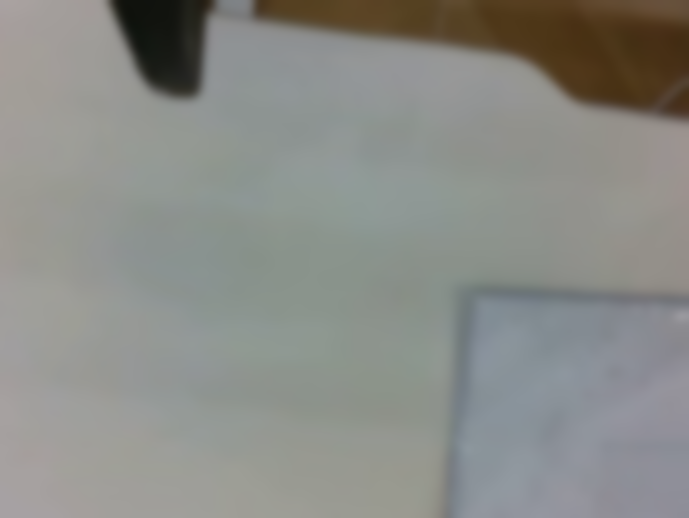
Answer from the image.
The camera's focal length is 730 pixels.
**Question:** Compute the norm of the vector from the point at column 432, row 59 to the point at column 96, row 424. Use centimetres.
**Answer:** 33.6 cm

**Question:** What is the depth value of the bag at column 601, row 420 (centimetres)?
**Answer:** 52.0 cm

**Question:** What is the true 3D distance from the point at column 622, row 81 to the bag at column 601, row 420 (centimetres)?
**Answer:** 95.6 cm

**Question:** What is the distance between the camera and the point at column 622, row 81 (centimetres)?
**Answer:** 131.0 cm

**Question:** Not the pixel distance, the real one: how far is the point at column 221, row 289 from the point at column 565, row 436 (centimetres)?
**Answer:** 26.5 cm

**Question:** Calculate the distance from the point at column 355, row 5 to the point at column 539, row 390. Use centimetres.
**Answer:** 91.8 cm

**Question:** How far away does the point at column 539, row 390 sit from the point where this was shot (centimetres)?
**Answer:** 51.1 cm

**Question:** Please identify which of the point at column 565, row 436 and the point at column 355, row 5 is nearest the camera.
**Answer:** the point at column 565, row 436

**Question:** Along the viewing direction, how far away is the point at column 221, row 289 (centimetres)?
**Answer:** 48.5 cm

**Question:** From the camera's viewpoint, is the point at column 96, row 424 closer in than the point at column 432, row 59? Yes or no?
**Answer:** no

